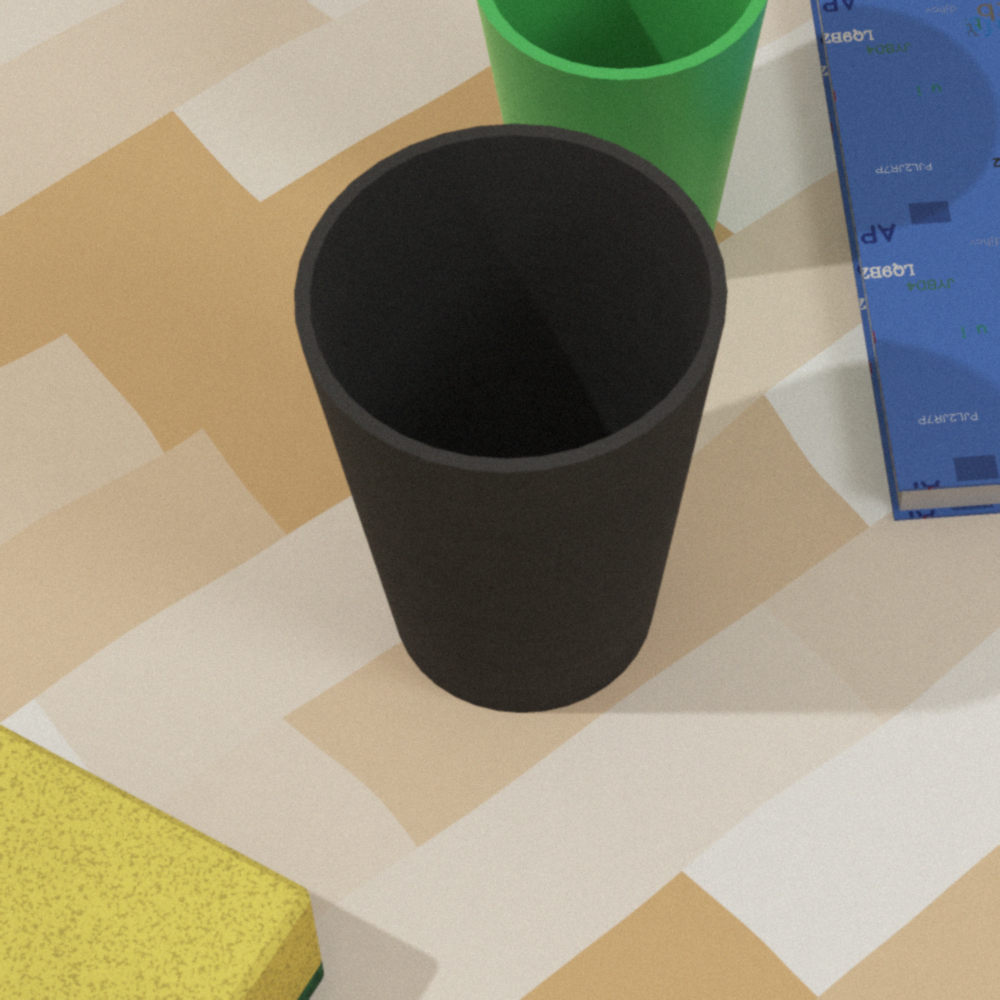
[request] Tell me how wide the cup at column 509, row 357 is.
(A) 47 millimeters
(B) 79 millimeters
[reply] B
